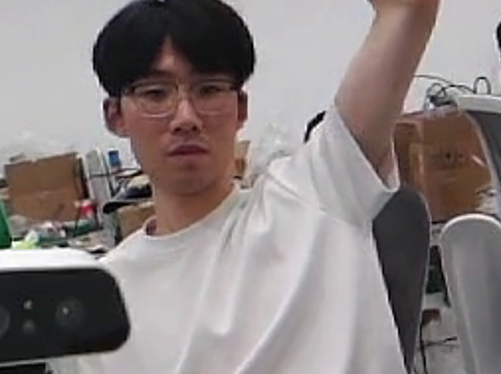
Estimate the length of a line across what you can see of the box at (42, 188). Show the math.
Real size ≈ 26.7 cm
Edge pixels: (8, 188), (82, 188)
Size in the image = 82 − 8 = 74 px
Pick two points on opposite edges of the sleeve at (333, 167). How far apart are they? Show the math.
Real size ≈ 10.5 cm
Edge pixels: (304, 144), (382, 205)
Size in the image = √((382 − 304)² + (205 − 144)²) = 99 px
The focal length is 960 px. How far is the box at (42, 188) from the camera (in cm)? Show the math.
Depth = focal length × real size ÷ size in the image = 960 × 26.7 ÷ 74 = 346.4 cm
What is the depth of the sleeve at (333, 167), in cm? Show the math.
Depth = focal length × real size ÷ size in the image = 960 × 10.5 ÷ 99 = 101.8 cm
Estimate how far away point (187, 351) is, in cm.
94.3
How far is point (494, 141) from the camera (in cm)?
199.7
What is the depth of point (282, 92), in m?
3.846
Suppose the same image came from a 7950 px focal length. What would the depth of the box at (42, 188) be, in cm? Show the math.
Depth = focal length × real size ÷ size in the image = 7950 × 26.7 ÷ 74 = 2868.4 cm
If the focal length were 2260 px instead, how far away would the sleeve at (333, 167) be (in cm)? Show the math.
Depth = focal length × real size ÷ size in the image = 2260 × 10.5 ÷ 99 = 239.7 cm
